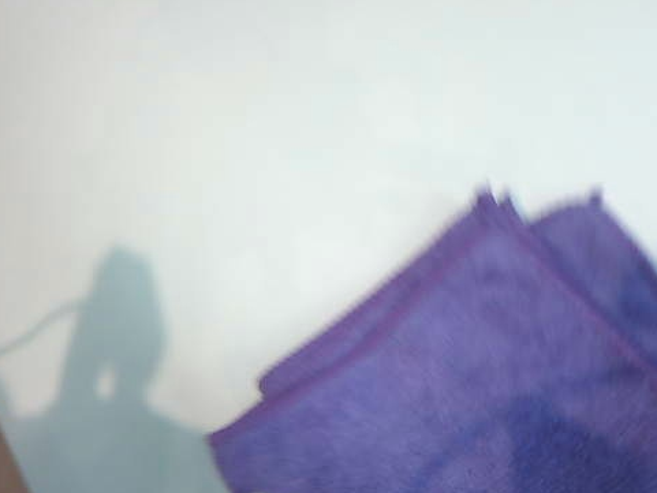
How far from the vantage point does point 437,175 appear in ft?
0.83

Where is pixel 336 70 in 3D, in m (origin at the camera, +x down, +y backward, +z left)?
(-0.080, -0.287, -0.004)

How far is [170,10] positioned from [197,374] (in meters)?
0.20

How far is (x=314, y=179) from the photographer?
0.28m

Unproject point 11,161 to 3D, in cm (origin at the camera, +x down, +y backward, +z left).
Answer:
(-5.3, -39.6, 19.8)

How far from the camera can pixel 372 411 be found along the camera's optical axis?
0.764 ft

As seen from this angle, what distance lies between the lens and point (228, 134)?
313mm

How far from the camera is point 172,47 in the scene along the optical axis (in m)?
0.34

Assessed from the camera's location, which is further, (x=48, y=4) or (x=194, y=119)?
(x=48, y=4)

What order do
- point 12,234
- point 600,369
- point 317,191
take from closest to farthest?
point 600,369
point 317,191
point 12,234

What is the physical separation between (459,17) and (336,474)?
0.19m

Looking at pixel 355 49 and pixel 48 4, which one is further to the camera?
pixel 48 4

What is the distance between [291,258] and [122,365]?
111mm

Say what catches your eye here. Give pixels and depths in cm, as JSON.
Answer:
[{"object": "cloth", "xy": [525, 419], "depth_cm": 20.7}, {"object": "counter", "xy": [239, 105], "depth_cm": 31.3}]

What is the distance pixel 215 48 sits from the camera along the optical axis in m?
0.33

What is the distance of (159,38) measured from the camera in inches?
13.74

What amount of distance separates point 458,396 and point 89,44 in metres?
0.30

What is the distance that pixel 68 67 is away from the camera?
385 millimetres
